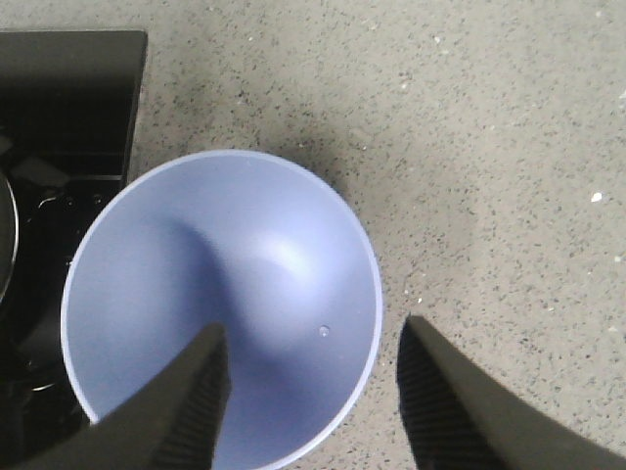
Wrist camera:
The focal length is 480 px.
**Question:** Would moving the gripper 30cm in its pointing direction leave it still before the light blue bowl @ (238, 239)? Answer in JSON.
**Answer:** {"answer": false}

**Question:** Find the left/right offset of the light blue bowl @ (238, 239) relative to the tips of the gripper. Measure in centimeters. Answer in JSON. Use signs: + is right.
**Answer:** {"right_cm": -4.5}

